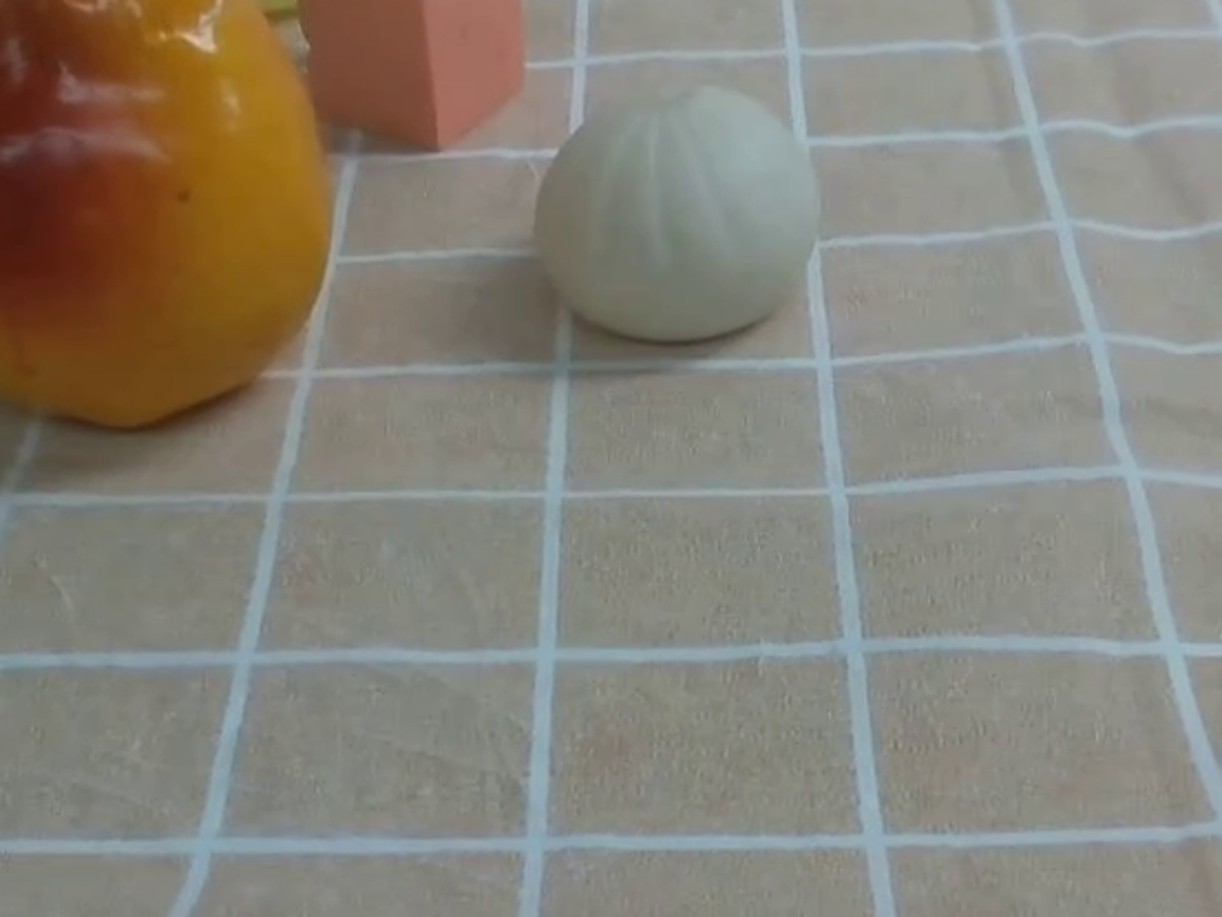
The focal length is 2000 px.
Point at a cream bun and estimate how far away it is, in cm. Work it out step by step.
Position in the image: (679, 211)
Edges: (537, 254), (816, 184)
Span in the image = √((816 - 537)² + (254 - 184)²) = 288 px
Actual span ≈ 5.0 cm
Depth = focal length · actual span / span in the image = 2000 · 5.0 / 288 = 34.7 cm
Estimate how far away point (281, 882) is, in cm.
28.1
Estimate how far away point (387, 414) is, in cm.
35.6
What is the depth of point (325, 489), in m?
0.343
